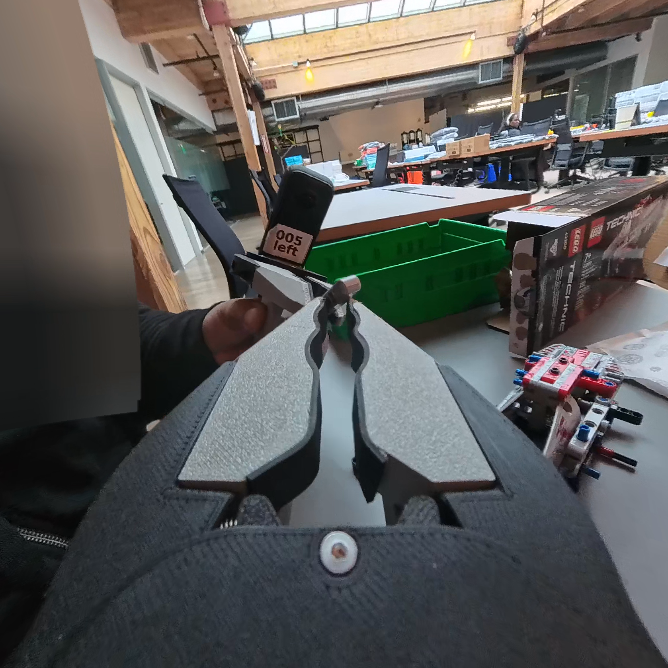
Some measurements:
The range from the camera to the spot at [164, 145] is 15.0 ft.
The spot at [504, 198] lies at roughly 2.9 ft from the camera.
Along the camera's viewing axis, the spot at [535, 131] is 10.7 ft out.
The range from the camera to the spot at [114, 83] is 12.3 ft.
Seen from the camera, the spot at [366, 198] lies further off than the spot at [487, 254] by about 3.3 ft.
